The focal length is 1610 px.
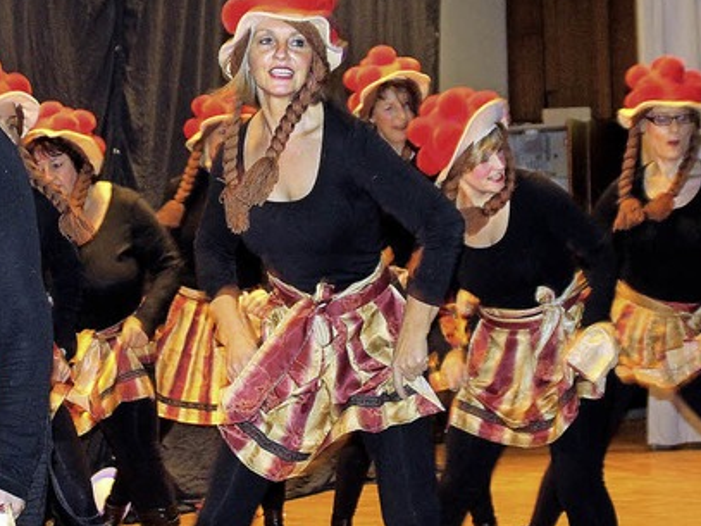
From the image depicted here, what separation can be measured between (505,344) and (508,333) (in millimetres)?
28

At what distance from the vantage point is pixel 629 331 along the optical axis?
4.70 m

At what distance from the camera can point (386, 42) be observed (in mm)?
8472

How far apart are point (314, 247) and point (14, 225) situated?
1186 mm

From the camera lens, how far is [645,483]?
7447 mm

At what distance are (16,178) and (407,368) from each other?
1240 mm

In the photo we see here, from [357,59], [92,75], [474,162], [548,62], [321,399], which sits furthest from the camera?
[548,62]

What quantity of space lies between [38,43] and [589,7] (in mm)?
4555

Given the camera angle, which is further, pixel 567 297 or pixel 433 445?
pixel 567 297

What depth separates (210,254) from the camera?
3370 mm

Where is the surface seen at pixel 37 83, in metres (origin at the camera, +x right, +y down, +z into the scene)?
(-1.27, -0.72, 6.48)

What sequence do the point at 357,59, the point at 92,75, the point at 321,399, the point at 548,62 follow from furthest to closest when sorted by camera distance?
1. the point at 548,62
2. the point at 357,59
3. the point at 92,75
4. the point at 321,399

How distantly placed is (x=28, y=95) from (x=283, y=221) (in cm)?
123

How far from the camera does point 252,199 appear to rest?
3.20 metres

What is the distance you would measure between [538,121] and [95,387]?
6.14 m

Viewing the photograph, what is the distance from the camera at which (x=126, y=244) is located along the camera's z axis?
15.3ft

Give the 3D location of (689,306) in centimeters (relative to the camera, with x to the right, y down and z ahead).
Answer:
(97, 12, 466)

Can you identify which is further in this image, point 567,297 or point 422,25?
point 422,25

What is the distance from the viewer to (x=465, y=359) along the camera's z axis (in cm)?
428

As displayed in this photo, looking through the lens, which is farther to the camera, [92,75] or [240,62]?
[92,75]

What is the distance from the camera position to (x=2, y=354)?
6.83 feet

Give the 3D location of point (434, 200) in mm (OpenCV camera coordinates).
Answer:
(164, -120, 3141)

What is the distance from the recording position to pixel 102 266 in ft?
15.2
